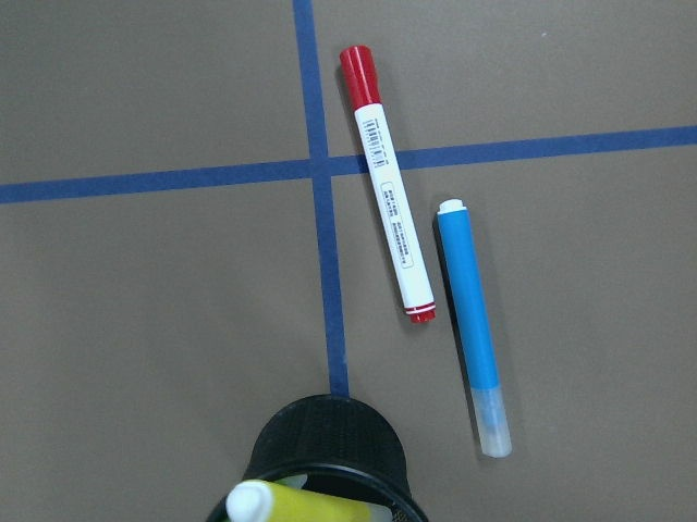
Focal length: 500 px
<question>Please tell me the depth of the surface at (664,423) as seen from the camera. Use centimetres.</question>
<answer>26.8 centimetres, roughly.</answer>
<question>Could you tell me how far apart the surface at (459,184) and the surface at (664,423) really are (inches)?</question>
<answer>Looks like 6.7 inches.</answer>
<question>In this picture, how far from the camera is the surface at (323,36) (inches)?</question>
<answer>10.4 inches.</answer>
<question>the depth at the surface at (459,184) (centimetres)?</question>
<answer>About 26.6 centimetres.</answer>
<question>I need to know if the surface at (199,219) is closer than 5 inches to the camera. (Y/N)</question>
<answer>N</answer>
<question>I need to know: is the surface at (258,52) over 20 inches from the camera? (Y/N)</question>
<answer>N</answer>
